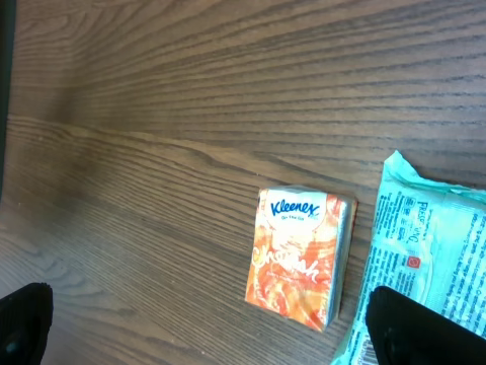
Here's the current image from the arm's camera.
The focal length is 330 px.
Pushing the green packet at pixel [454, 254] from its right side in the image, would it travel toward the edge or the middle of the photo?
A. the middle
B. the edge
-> A
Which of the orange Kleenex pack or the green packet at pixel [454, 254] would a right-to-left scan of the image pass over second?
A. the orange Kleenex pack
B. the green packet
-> A
